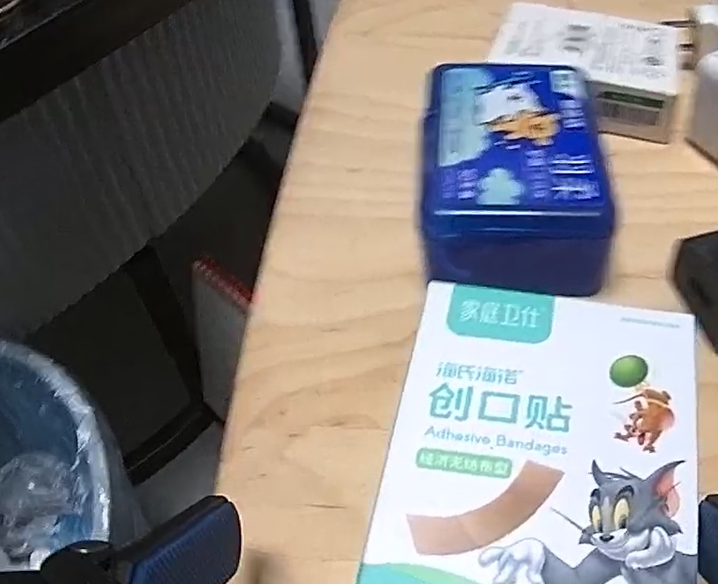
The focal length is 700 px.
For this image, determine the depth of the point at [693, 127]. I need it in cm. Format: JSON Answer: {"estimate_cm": 24.6}
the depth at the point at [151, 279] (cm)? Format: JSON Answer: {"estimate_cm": 50.4}
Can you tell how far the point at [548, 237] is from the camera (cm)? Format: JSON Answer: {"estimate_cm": 19.4}
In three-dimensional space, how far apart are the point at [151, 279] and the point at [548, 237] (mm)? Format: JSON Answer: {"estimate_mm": 373}
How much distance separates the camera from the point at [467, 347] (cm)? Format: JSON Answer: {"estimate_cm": 15.3}
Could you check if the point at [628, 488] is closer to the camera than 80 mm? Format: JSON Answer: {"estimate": false}
